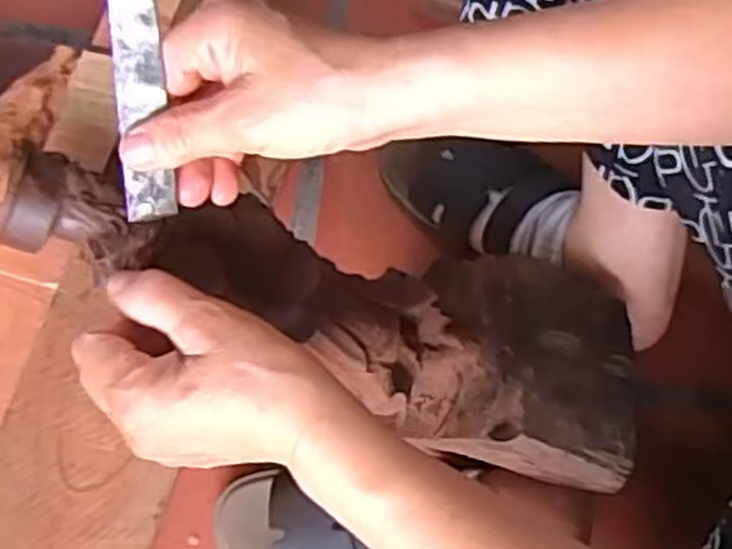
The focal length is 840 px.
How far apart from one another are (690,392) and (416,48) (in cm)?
40.4

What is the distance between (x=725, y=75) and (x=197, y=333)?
23.3 cm

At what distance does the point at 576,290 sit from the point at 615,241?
0.04 meters

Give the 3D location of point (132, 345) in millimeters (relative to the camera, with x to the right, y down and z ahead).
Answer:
(-100, 31, 373)

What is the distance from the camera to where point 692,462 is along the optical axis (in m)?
0.60

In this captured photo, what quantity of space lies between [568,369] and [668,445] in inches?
7.11

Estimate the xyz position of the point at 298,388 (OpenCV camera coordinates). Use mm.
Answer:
(-27, 47, 347)

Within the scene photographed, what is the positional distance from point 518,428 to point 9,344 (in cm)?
26.6

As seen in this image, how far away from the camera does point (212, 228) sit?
0.42 meters

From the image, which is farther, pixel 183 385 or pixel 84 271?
pixel 84 271

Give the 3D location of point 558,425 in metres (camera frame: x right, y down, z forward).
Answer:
(0.108, 0.085, 0.460)

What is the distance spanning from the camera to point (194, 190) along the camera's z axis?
1.266ft

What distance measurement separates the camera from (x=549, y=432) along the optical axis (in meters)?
0.46

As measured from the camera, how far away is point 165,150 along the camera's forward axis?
1.156 ft

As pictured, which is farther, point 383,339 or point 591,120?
point 383,339

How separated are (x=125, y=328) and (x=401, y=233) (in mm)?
345

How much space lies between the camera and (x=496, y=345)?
0.47m

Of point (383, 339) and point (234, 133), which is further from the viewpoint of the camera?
point (383, 339)

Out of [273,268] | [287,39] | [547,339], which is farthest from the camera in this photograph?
[547,339]

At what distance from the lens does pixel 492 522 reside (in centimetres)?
32.1

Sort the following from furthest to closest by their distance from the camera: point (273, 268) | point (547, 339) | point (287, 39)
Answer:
1. point (547, 339)
2. point (273, 268)
3. point (287, 39)

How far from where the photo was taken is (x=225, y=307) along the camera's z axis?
1.203ft

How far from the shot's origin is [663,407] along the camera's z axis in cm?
61.5
